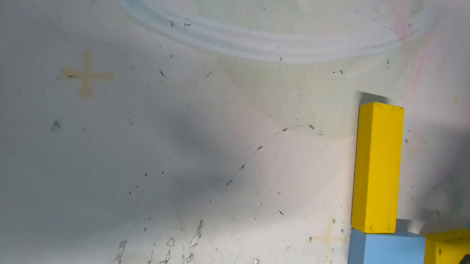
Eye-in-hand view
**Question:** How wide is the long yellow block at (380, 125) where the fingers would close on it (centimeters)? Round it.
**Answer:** Around 3 cm across.

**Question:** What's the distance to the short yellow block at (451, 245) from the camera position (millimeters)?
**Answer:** 179 mm or so.

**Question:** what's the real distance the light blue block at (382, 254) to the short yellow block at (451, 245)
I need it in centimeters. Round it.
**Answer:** Estimated: 7 cm.

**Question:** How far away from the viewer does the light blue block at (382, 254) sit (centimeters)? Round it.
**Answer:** Looks like 16 cm.

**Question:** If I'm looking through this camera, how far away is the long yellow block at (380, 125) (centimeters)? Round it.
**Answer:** I'd say 16 cm.

